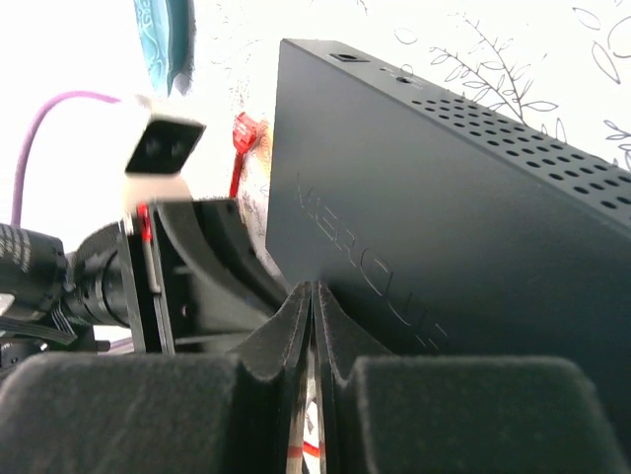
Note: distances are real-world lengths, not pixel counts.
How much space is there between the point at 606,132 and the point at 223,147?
284 millimetres

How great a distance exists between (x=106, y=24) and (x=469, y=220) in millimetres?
587

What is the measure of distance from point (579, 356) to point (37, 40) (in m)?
0.63

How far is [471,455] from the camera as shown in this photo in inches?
1.15

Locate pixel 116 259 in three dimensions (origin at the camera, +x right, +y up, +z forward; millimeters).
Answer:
(-125, -11, 243)

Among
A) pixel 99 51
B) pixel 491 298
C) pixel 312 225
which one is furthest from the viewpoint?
pixel 99 51

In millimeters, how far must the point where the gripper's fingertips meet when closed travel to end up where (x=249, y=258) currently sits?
96

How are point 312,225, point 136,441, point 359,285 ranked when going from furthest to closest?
point 312,225
point 359,285
point 136,441

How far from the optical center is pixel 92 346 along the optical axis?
29.7 cm

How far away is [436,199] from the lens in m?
0.09

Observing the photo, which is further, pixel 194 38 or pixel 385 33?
pixel 194 38

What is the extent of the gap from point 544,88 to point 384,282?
63mm

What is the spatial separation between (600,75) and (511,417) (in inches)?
3.12

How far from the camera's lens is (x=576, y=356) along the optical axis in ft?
0.22

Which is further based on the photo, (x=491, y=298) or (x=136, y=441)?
(x=491, y=298)

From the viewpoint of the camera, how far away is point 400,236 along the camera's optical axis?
0.340ft

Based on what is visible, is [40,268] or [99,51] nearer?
[40,268]

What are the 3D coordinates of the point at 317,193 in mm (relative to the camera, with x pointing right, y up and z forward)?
(1, 17, 140)

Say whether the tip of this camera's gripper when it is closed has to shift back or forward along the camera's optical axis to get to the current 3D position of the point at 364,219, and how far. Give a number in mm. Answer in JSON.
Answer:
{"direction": "back", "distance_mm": 32}

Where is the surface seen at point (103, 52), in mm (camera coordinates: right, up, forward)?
(-287, 254, 516)

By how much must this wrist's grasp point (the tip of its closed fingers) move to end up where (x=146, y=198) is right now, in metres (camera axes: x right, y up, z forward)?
(-0.099, 0.044, 0.079)

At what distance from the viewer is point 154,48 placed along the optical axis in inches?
17.36

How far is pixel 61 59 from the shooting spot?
501 mm

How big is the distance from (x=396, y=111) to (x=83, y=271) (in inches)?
9.37

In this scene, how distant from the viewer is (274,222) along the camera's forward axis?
18.2 cm

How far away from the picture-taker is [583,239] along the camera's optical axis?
0.206 feet

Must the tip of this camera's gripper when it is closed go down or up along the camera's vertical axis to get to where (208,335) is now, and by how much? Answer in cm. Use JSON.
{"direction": "down", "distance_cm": 3.3}
